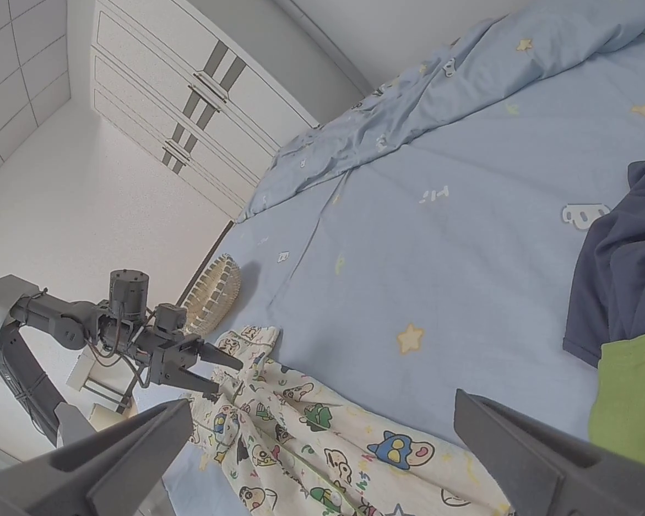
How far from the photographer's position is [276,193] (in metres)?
1.07

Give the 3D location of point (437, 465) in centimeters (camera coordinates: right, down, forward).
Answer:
(9.0, 16.1, 18.3)

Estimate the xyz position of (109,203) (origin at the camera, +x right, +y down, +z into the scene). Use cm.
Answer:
(-241.4, -62.9, 274.4)

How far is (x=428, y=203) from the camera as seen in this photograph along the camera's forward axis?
431 millimetres

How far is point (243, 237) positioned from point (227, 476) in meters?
0.91

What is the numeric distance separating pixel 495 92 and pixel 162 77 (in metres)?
1.77

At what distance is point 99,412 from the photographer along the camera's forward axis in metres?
2.23

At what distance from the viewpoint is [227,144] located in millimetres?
1749

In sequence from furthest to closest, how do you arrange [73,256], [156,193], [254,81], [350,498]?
1. [156,193]
2. [73,256]
3. [254,81]
4. [350,498]

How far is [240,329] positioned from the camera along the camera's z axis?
621 mm

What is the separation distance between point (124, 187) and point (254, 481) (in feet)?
11.64

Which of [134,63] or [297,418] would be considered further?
[134,63]

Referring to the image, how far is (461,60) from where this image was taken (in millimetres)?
528

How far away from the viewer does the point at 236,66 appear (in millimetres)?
1211

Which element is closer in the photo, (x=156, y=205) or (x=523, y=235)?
(x=523, y=235)

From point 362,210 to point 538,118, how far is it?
1.169ft

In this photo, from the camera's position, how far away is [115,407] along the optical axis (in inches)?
100.93

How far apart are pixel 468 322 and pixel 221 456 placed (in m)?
0.40

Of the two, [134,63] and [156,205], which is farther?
[156,205]

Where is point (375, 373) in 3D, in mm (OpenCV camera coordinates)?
(62, 132, 311)

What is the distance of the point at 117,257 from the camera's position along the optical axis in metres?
2.78

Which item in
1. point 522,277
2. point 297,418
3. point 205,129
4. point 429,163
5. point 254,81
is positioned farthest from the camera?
point 205,129

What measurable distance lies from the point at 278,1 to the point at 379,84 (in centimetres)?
76.1
